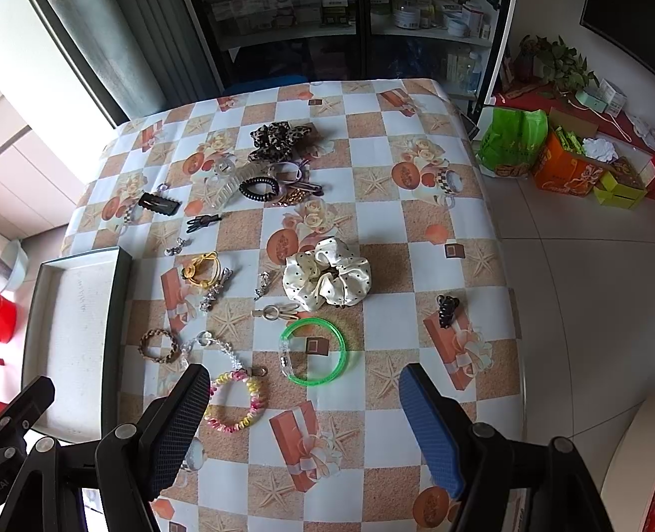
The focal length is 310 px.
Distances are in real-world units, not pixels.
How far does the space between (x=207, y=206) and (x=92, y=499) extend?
0.486m

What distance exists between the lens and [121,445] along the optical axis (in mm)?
60

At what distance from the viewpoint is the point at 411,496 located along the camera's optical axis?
0.829 ft

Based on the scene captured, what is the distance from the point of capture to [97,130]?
580 mm

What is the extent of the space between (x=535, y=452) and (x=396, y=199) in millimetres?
375

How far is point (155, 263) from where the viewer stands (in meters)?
0.396

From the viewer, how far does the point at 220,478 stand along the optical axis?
27.2cm

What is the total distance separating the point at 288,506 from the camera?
0.256 m

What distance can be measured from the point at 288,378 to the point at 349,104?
468 mm

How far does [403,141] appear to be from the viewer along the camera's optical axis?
1.485 feet

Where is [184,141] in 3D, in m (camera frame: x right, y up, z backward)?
(-0.265, 0.242, -0.507)

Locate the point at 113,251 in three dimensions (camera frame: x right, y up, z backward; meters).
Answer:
(-0.316, 0.027, -0.378)

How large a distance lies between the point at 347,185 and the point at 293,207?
0.082m

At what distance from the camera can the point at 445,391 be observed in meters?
0.300

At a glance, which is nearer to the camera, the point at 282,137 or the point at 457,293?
the point at 457,293

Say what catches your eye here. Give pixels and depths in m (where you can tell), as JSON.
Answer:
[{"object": "brown braided bracelet", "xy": [159, 346]}, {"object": "cream scrunchie", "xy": [328, 281], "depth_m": 0.324}, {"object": "pink-yellow bead bracelet", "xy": [237, 402]}, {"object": "green bangle", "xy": [314, 352]}]

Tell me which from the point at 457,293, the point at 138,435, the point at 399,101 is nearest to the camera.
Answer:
the point at 138,435

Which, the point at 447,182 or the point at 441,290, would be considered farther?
the point at 447,182
